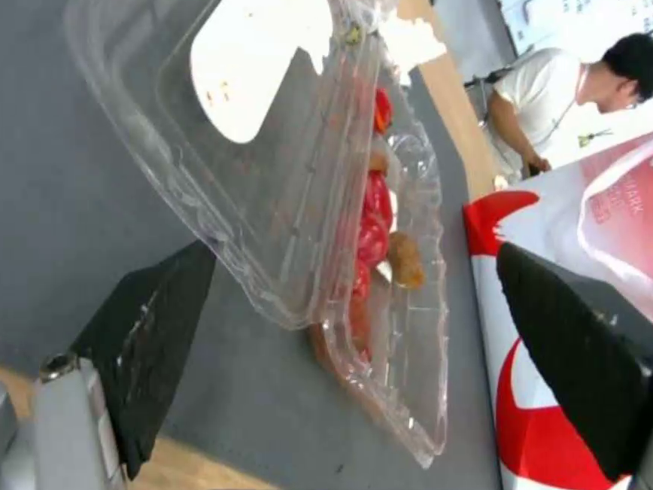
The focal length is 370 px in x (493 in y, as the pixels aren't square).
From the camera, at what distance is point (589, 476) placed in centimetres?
27.1

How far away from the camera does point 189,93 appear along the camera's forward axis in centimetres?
14.4

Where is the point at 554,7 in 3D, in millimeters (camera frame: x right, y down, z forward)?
(1647, -1281, 2637)

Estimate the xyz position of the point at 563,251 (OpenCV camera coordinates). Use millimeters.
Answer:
(213, 5, 326)

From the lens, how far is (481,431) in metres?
0.308

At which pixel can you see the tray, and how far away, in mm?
[305,193], 187 mm

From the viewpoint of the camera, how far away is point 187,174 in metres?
0.135

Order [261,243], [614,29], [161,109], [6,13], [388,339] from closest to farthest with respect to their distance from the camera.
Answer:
[6,13] < [161,109] < [261,243] < [388,339] < [614,29]

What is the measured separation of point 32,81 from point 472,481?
0.306m

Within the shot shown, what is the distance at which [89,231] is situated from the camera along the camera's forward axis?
0.103 m

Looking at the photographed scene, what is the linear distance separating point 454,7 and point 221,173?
318.1cm

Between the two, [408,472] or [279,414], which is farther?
[408,472]

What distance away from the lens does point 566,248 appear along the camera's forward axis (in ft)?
1.064

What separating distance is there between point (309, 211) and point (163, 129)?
0.074 m

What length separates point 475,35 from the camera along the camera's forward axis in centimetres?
294.1

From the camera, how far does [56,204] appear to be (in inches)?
3.86

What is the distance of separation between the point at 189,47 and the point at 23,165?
2.95 inches

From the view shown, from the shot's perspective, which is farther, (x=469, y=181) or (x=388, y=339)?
(x=469, y=181)
